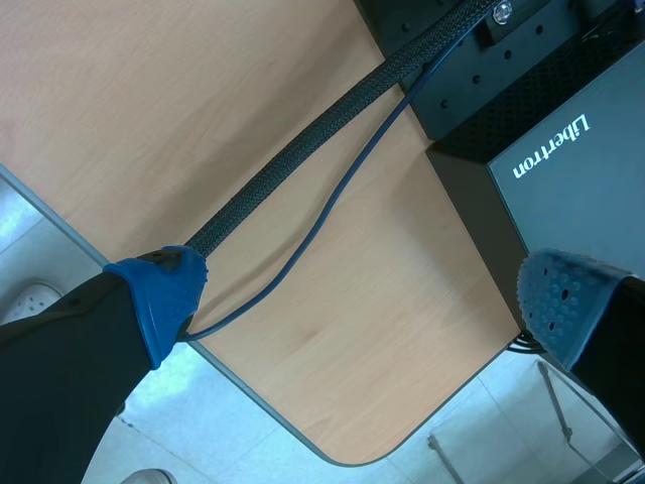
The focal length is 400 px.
I'd like to know which is nearer the camera: the point at (452, 236) or the black box seen at (545, 132).
the black box seen at (545, 132)

The point at (526, 395) nearer to the lens than the point at (123, 139)? Yes or no?
no

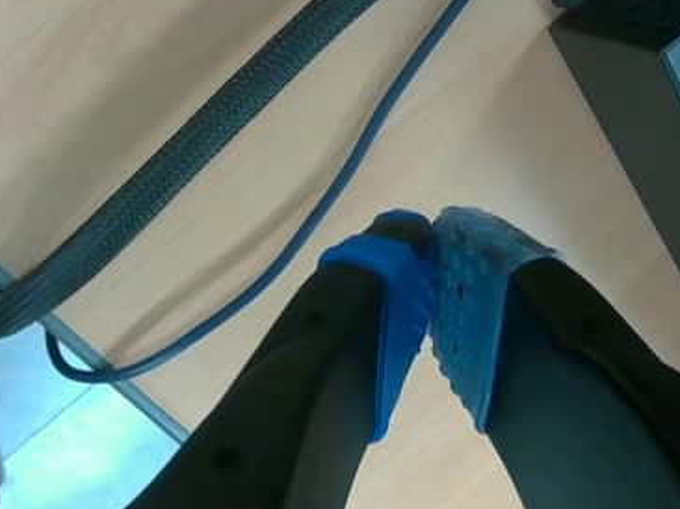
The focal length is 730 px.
I'd like to know which is nearer the camera: the point at (264, 249) or the point at (413, 229).
the point at (413, 229)

The point at (415, 28) nearer to the lens than the point at (543, 420)? Yes or no?
no

